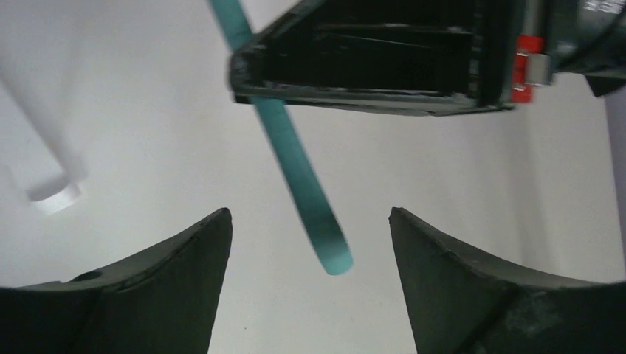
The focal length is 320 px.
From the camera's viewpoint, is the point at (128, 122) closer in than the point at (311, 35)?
no

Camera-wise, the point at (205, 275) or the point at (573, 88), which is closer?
the point at (205, 275)

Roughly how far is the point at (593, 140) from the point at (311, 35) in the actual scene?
around 78.1 cm

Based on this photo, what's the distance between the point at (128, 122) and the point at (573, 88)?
around 79.4 cm

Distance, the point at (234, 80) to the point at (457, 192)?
around 42.4 cm

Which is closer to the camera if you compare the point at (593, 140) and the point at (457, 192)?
the point at (457, 192)

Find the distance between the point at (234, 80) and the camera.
around 10.2 cm

